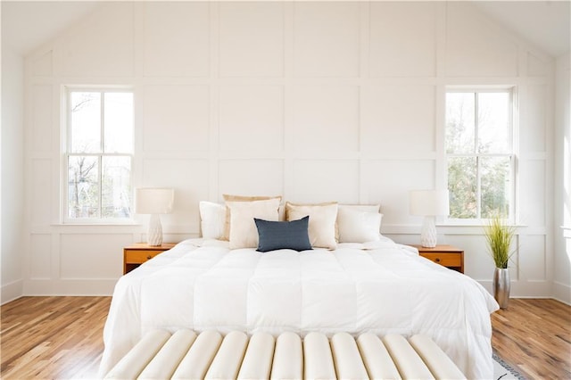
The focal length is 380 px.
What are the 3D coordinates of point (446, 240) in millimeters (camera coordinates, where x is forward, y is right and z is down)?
(4246, 1796, 562)

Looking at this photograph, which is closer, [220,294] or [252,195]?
[220,294]

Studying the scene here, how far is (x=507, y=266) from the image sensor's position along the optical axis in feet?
13.0

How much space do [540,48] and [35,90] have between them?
18.5 feet

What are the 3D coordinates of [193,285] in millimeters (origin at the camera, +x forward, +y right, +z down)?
(2125, -515, 530)

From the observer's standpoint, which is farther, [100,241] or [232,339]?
[100,241]

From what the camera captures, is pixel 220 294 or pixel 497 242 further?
pixel 497 242

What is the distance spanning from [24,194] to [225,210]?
235 centimetres

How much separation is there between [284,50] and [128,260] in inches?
110

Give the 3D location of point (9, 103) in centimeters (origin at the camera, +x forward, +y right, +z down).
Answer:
(404, -293, -91)

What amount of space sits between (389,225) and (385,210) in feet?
0.54

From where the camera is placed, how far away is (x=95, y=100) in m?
4.45

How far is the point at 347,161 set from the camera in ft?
14.0

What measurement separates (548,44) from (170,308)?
4.54 m

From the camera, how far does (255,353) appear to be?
5.62 feet

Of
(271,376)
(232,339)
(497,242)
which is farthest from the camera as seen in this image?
(497,242)

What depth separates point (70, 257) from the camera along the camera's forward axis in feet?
14.0

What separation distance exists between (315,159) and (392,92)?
3.74ft

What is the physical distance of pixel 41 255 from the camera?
14.0ft

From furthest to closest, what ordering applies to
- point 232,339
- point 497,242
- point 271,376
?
point 497,242 > point 232,339 > point 271,376

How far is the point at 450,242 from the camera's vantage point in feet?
13.9

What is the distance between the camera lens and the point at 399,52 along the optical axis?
14.0 feet

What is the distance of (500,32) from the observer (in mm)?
4242
